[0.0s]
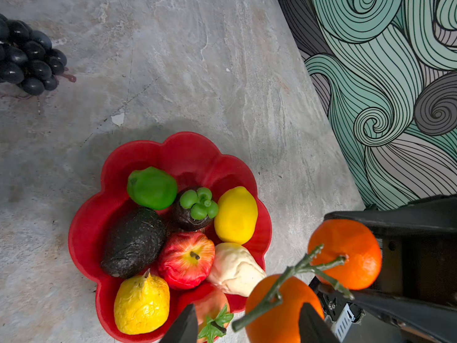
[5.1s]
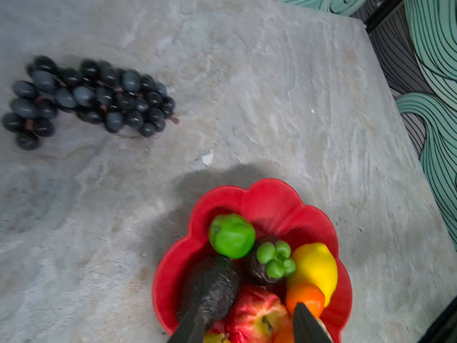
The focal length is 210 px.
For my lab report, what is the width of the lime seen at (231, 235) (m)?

0.056

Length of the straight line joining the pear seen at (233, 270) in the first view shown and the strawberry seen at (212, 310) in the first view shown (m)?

0.050

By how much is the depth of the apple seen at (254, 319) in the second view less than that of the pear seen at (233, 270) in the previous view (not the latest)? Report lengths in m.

0.053

